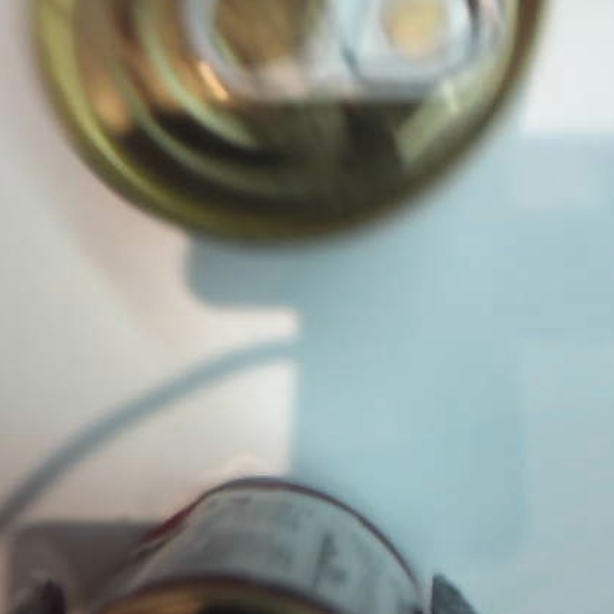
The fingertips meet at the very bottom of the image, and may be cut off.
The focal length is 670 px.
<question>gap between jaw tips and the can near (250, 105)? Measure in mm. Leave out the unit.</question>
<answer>65</answer>
